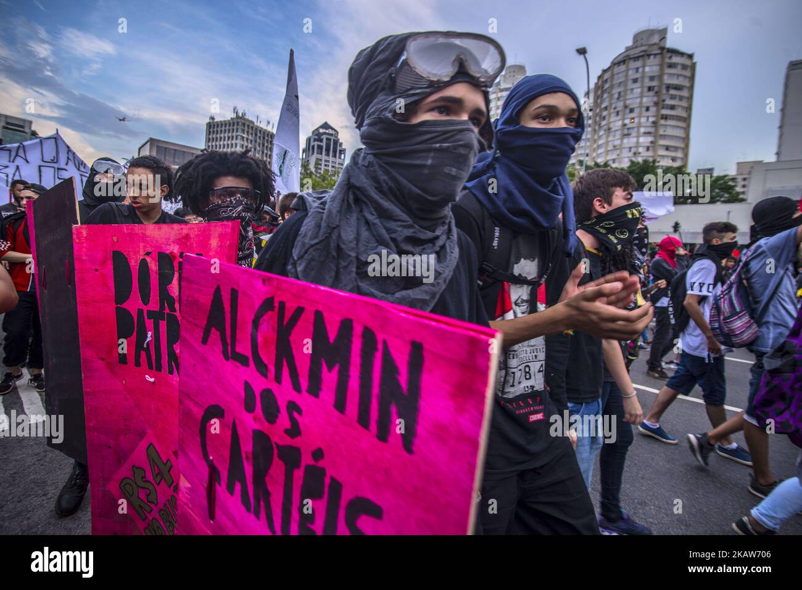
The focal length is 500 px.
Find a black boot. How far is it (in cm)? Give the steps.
Position in the image: (73, 491)
Edges: (62, 515), (84, 465)
Size in the image = sqrt((84 - 62)^2 + (515 - 465)^2) = 55 px
Actual size ≈ 20.1 cm
Distance from the camera = focal length * actual size / size in the image = 500 * 20.1 / 55 = 182.7 cm
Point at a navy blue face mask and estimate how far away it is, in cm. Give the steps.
Position in the image: (529, 166)
Edges: (528, 233), (531, 76)
Size in the image = sqrt((531 - 528)^2 + (233 - 76)^2) = 157 px
Actual size ≈ 40.4 cm
Distance from the camera = focal length * actual size / size in the image = 500 * 40.4 / 157 = 128.7 cm
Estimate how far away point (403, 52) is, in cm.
107.5
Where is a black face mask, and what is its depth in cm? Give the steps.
Position in the image: (245, 225)
Edges: (227, 201), (253, 264)
Size in the image = sqrt((253 - 227)^2 + (264 - 201)^2) = 68 px
Actual size ≈ 23.1 cm
Distance from the camera = focal length * actual size / size in the image = 500 * 23.1 / 68 = 169.9 cm
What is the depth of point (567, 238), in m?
1.344
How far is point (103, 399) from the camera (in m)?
1.265
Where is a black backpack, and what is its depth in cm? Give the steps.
Position in the image: (500, 248)
Edges: (462, 193), (536, 288)
Size in the image = sqrt((536 - 462)^2 + (288 - 193)^2) = 120 px
Actual size ≈ 29.2 cm
Distance from the camera = focal length * actual size / size in the image = 500 * 29.2 / 120 = 121.7 cm
